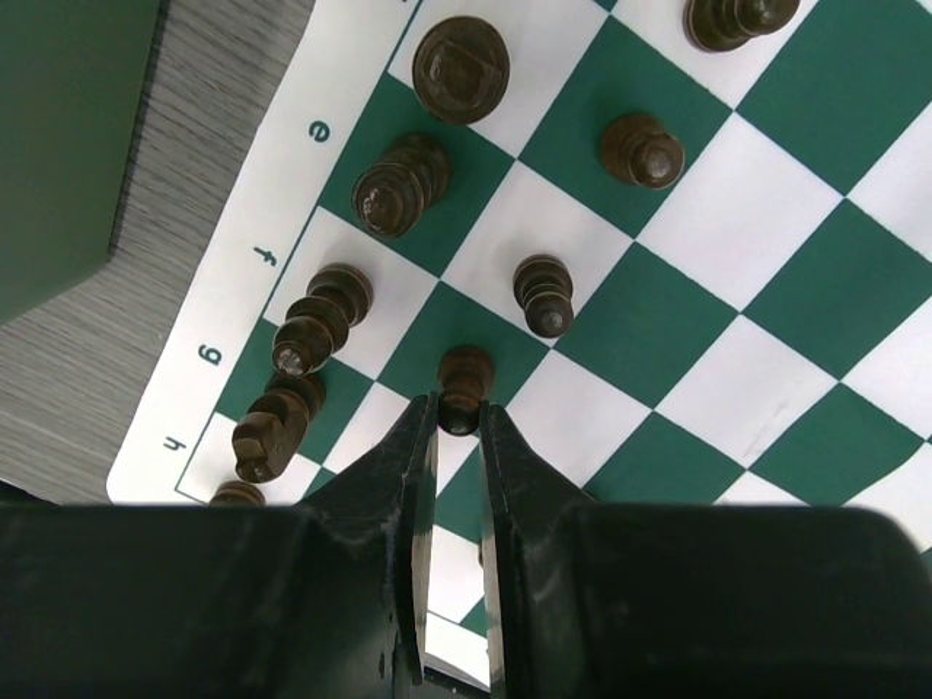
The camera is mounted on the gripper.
Turned upside down by a half turn, would the image show the chess board at (743, 360) in its left half?
A) yes B) no
A
Compared with the spot now at the image centre, does the chess board at (743, 360) slip out of the picture earlier or later when the camera turns left?
A) later B) earlier
B
